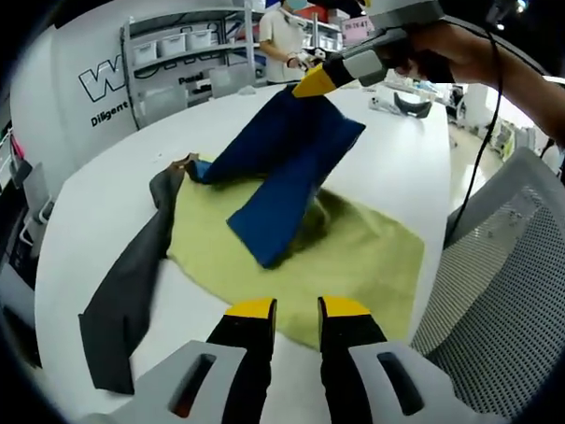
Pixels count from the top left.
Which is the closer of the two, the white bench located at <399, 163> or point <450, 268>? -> Point <450, 268> is nearer the lens.
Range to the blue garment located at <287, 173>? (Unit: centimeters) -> 22.2 cm, roughly.
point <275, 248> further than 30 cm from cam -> nope
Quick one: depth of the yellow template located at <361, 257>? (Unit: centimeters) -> Roughly 18.6 cm from the viewpoint.
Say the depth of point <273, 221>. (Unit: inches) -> The camera is 8.1 in from point <273, 221>.
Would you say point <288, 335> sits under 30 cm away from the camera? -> yep
